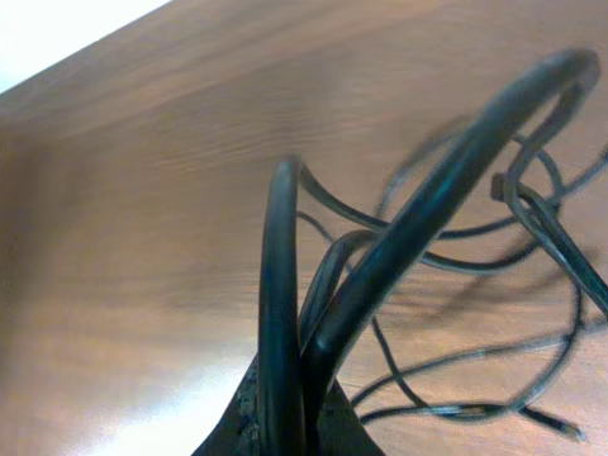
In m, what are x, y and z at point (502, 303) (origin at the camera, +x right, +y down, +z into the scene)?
(0.156, 0.059, 0.324)

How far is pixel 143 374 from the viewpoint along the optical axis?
54.1 centimetres

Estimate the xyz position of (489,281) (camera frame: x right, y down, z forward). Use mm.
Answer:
(148, 43, 330)

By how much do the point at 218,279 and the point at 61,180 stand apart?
391 millimetres

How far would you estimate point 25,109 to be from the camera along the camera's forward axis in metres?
0.77

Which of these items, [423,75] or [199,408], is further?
[199,408]

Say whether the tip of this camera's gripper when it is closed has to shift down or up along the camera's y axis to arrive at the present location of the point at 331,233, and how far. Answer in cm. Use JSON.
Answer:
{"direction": "up", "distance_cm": 2.9}

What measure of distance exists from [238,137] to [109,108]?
27.3 cm

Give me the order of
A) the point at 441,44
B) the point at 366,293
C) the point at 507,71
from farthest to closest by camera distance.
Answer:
the point at 441,44, the point at 507,71, the point at 366,293

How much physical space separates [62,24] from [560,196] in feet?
2.27

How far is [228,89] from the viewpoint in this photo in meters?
0.49

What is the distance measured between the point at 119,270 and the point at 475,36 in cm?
52.1

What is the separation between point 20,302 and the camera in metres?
0.73

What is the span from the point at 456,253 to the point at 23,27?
2.285ft

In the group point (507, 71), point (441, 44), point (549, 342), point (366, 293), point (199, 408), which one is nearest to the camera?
point (366, 293)

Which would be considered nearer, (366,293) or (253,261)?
(366,293)

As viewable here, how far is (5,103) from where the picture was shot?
814mm

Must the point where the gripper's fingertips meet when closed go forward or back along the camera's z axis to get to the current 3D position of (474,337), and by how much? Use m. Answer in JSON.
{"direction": "forward", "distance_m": 0.238}

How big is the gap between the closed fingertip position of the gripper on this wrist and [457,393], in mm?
291

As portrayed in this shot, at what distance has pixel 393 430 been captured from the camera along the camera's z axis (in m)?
0.36

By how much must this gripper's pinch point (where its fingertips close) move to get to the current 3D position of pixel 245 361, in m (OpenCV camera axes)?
(-0.064, 0.113, 0.359)

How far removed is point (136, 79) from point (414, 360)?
52.9 centimetres

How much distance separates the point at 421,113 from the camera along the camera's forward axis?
368 mm

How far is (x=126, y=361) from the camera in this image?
56.1 cm

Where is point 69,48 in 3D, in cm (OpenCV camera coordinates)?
(-39.3, -30.0, 67.5)

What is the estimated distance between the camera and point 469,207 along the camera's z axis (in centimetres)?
34.2

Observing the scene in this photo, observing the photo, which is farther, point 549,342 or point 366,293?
point 549,342
